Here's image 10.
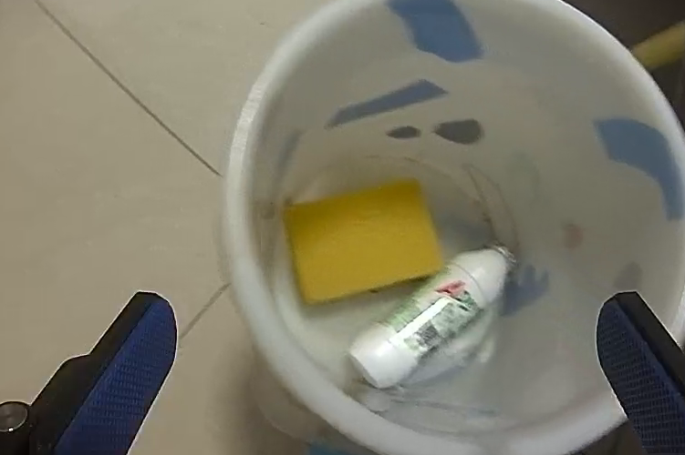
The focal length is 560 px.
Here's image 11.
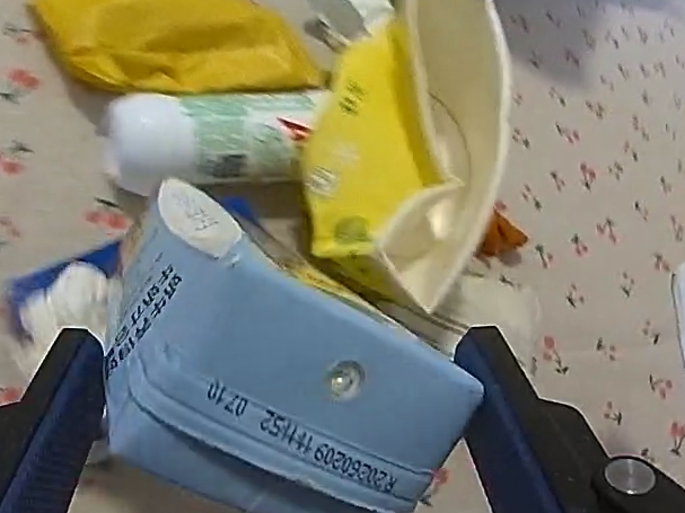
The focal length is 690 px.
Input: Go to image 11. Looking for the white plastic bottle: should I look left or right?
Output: Left.
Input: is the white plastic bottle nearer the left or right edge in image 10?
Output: Right.
